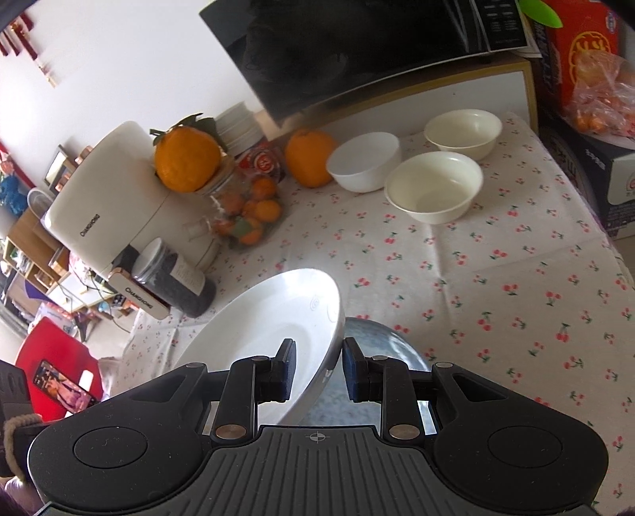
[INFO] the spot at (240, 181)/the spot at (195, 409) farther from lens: spot at (240, 181)
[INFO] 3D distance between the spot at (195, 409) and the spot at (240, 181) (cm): 39.7
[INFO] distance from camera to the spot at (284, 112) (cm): 42.0
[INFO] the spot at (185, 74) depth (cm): 52.7
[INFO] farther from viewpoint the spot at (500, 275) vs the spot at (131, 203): spot at (131, 203)
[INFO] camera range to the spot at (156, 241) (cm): 38.4
